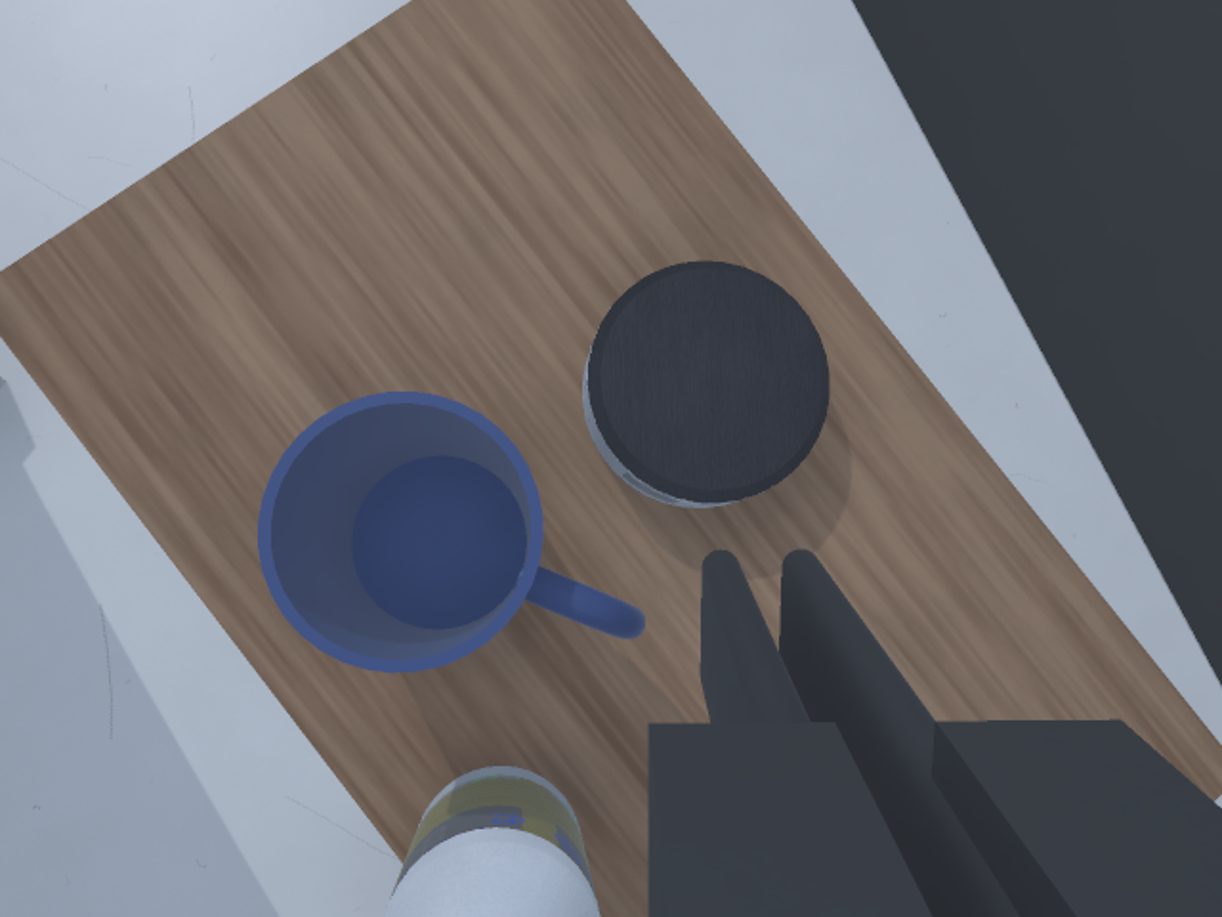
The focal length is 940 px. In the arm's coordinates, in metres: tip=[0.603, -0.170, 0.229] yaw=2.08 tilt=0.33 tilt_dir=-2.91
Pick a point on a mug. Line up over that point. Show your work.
Mug: at (413, 537)
Going straight down, the gripper lands at: (619, 589)
Gap right in the picture ≈ -0.074 m
Gap up in the picture ≈ 0.019 m
Picture right, in the arm's axes = (cos(yaw), sin(yaw)) = (cos(2.08), sin(2.08)) = (-0.487, 0.873)
Picture up, in the arm's axes = (-sin(yaw), cos(yaw)) = (-0.873, -0.487)
Move = gap right * picture right + gap up * picture up = -0.074 * (-0.487, 0.873) + 0.019 * (-0.873, -0.487) = (0.019, -0.074) m
Goal = tip + move = (0.603, -0.170) + (0.019, -0.074) = (0.622, -0.244) m
Length of the move = sqrt(0.019^2 + (-0.074)^2) = 0.076 m
Already lined up (within 0.02 m)? 0.076 >= 0.02, so no
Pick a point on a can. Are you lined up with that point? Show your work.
Can: at (705, 384)
Going straight down, the gripper lands at: (619, 589)
Gap right in the picture ≈ 0.026 m
Gap up in the picture ≈ 0.070 m
Picture right, in the arm's axes = (cos(yaw), sin(yaw)) = (cos(2.08), sin(2.08)) = (-0.487, 0.873)
Picture up, in the arm's axes = (-sin(yaw), cos(yaw)) = (-0.873, -0.487)
Move = gap right * picture right + gap up * picture up = 0.026 * (-0.487, 0.873) + 0.070 * (-0.873, -0.487) = (-0.074, -0.011) m
Goal = tip + move = (0.603, -0.170) + (-0.074, -0.011) = (0.529, -0.181) m
Length of the move = sqrt((-0.074)^2 + (-0.011)^2) = 0.075 m
Lined up (within 0.02 m)? 0.075 >= 0.02, so no
